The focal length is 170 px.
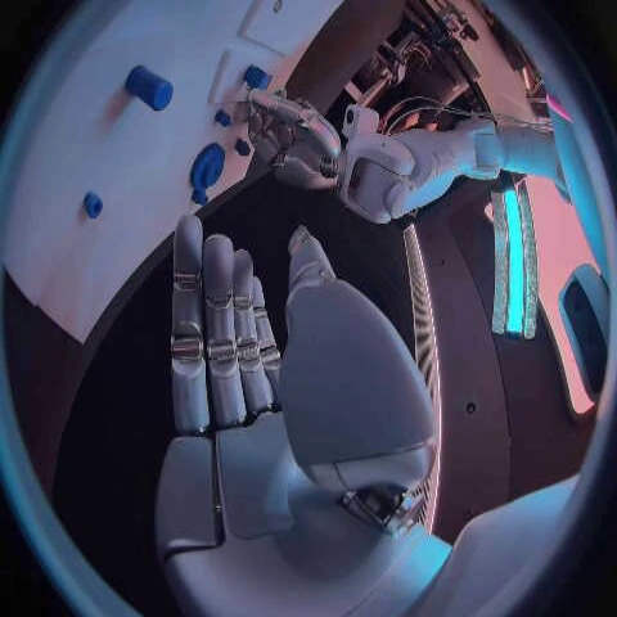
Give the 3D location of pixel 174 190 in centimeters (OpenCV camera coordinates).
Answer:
(-16.8, -12.2, 16.8)

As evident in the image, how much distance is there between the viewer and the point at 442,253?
152.5 cm

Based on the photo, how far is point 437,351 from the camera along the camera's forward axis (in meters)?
1.167

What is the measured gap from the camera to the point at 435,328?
1.279m

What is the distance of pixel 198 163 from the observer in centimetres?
17.2

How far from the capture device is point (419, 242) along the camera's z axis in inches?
75.17

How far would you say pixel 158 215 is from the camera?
0.165 metres

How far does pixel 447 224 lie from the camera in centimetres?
160.4

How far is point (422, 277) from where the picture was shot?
1.639 meters

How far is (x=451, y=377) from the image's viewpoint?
38.53 inches

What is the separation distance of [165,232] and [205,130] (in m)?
0.131

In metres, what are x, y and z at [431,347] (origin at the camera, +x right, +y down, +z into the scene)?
(1.074, 0.269, 1.210)

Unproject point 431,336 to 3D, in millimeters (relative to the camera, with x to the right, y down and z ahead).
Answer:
(1115, 198, 1264)
